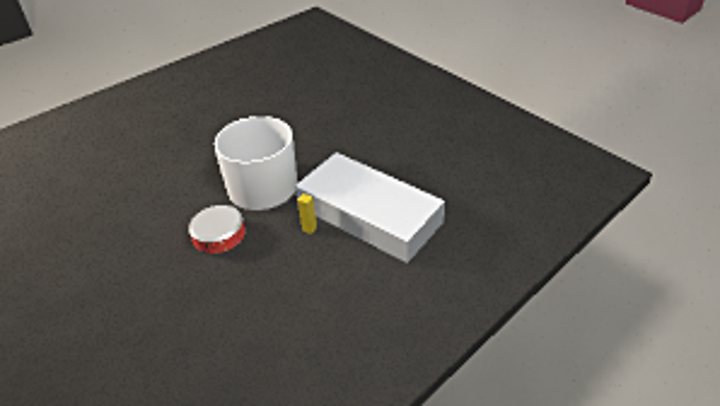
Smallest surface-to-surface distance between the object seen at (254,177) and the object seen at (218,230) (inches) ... 1.1 in
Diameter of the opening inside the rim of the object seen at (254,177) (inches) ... 4.9 in
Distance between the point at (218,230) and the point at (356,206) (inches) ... 8.9 in
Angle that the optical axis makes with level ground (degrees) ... 43 degrees
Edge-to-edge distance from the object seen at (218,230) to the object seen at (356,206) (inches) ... 3.9 in
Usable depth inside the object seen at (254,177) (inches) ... 4.1 in
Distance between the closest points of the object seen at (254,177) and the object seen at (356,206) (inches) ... 1.1 in
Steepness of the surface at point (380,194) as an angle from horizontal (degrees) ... 0 degrees
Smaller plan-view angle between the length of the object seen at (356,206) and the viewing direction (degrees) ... 49 degrees
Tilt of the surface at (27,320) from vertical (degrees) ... 90 degrees
